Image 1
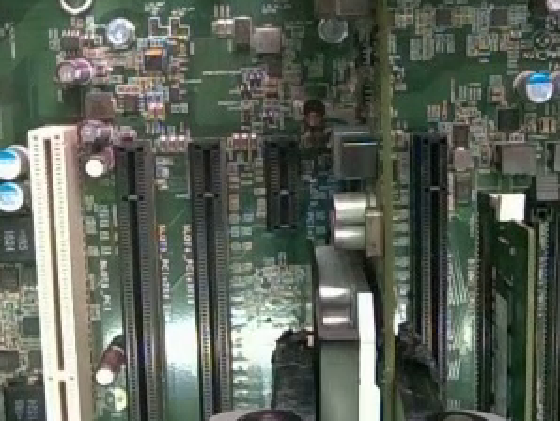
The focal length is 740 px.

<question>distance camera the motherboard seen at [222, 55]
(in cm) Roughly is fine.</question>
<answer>about 20 cm</answer>
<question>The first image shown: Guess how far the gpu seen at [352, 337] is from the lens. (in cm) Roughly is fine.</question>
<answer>about 14 cm</answer>
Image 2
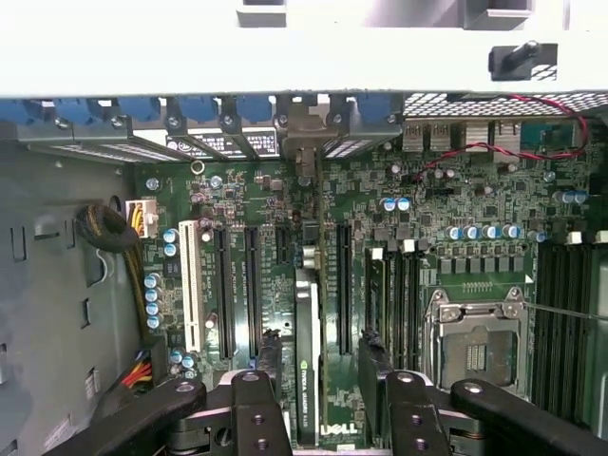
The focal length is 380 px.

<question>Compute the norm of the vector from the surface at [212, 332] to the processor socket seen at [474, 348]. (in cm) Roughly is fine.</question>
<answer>about 19 cm</answer>
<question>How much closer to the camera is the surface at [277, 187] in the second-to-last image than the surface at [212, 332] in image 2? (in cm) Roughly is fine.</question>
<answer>5 cm</answer>
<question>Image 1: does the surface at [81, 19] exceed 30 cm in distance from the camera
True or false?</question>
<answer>false</answer>
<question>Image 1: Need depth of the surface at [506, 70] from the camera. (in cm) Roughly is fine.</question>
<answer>about 20 cm</answer>
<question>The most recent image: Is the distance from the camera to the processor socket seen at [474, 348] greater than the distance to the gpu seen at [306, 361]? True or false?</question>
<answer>true</answer>
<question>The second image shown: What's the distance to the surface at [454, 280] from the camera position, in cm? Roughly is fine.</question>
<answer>about 26 cm</answer>
